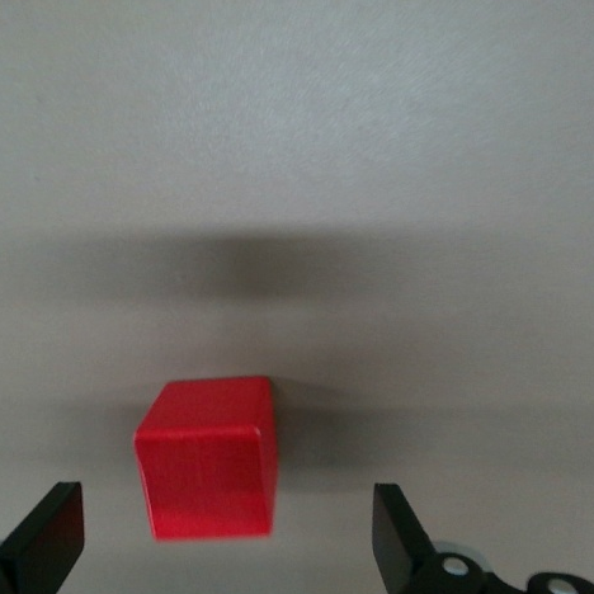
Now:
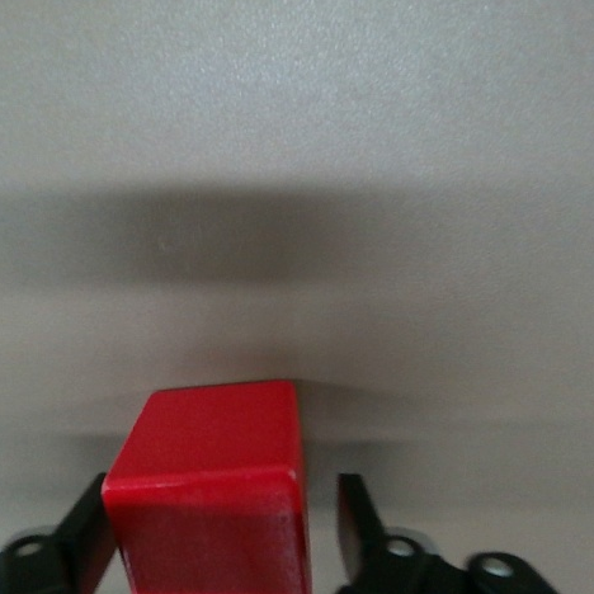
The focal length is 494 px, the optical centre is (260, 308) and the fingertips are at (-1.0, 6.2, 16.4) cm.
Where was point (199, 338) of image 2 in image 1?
[205, 344]
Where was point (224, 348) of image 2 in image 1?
[223, 351]
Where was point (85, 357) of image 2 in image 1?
[120, 355]
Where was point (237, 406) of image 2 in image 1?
[229, 391]
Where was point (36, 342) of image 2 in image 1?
[84, 343]
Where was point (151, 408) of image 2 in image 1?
[166, 391]
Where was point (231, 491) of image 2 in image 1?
[220, 441]
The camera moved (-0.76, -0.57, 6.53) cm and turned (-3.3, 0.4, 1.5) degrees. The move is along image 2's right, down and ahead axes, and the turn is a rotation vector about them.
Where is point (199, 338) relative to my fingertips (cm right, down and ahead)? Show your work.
In image 1: (205, 344)
Lens distortion: small
Without the rotation = (205, 344) rotated by (3.3, -0.4, -1.5) degrees = (202, 317)
Disparity in y = 317 - 338 = -21 px
Pixels from centre = 317 - 308 = 9 px
Depth = (focal length × move down - pixels from centre × move ahead) / disparity = (494 × (-0.57) - 9 × 6.53) / (-21) = (-281.58 - 58.77) / (-21) = -340.35 / (-21) = 16.2 cm
Right of the camera = (x - centre x) × depth / focal length = (199 - 260) × 16.2 / 494 = -2.0 cm
Down from the camera = (y - centre y) × depth / focal length = (338 - 308) × 16.2 / 494 = 1.0 cm
From the fingertips = (right, down, depth) - fingertips = (-2.0, 1.0, 16.2) - (-1.0, 6.2, 16.4) = (-1.0, -5.2, -0.2) cm
Would closing now pinch that exact spot? no
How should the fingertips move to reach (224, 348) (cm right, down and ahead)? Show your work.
In image 1: (223, 351)
Lens distortion: small
Without the rotation = (223, 351) rotated by (3.3, -0.4, -1.5) degrees = (220, 323)
Disparity in y = 323 - 348 = -25 px
Pixels from centre = 323 - 308 = 15 px
Depth = (focal length × move down - pixels from centre × move ahead) / disparity = (494 × (-0.57) - 15 × 6.53) / (-25) = (-281.58 - 97.95) / (-25) = -379.53 / (-25) = 15.2 cm
Right of the camera = (x - centre x) × depth / focal length = (224 - 260) × 15.2 / 494 = -1.1 cm
Down from the camera = (y - centre y) × depth / focal length = (348 - 308) × 15.2 / 494 = 1.2 cm
From the fingertips = (right, down, depth) - fingertips = (-1.1, 1.2, 15.2) - (-1.0, 6.2, 16.4) = (-0.1, -5.0, -1.2) cm
Would closing now pinch that exact spot? no
